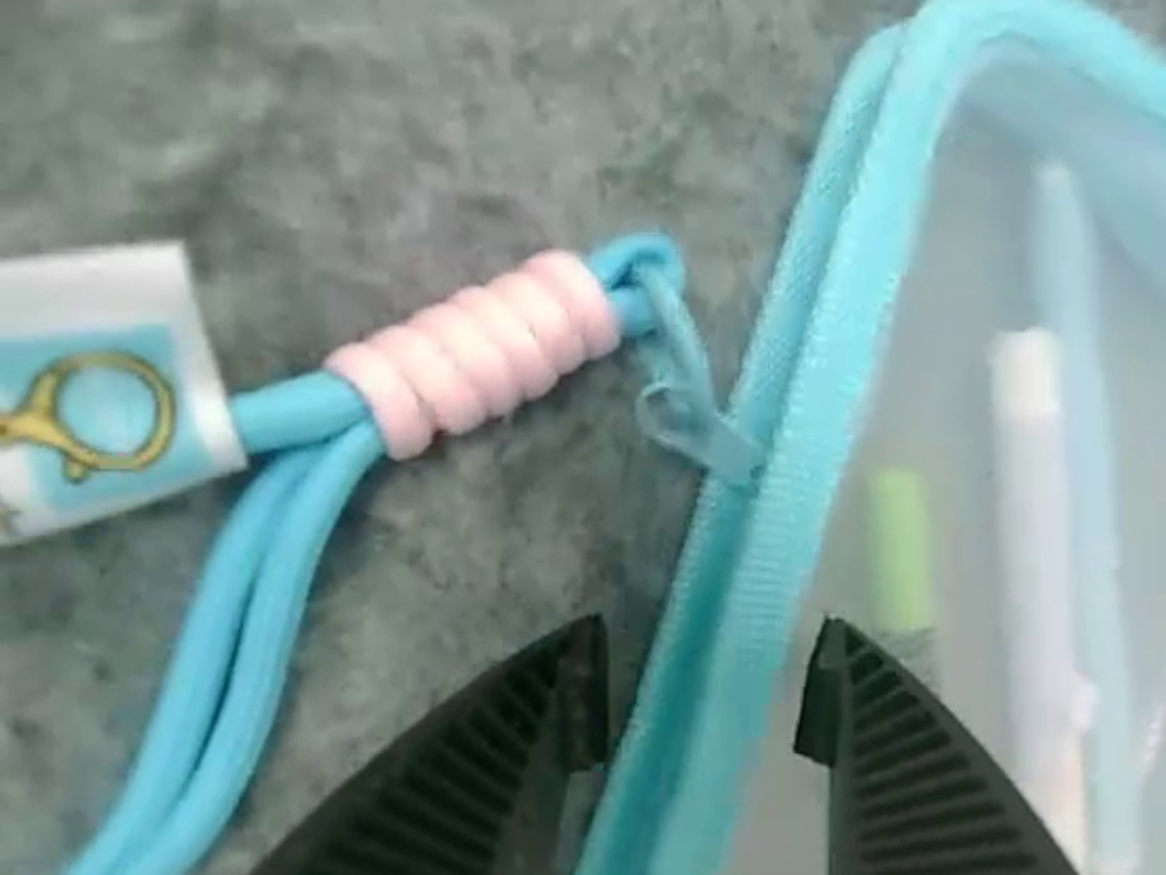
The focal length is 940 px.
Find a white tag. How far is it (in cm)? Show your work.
Position in the image: (84, 386)
Edges: (55, 255), (127, 509)
Size in pixels = √((127 - 55)² + (509 - 255)²) = 264 px
Actual size ≈ 2.6 cm
Distance from the camera = focal length × actual size / size in pixels = 940 × 2.6 / 264 = 9.3 cm
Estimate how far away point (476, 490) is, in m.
0.125
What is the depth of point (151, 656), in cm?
10.7
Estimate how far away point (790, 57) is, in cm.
14.7
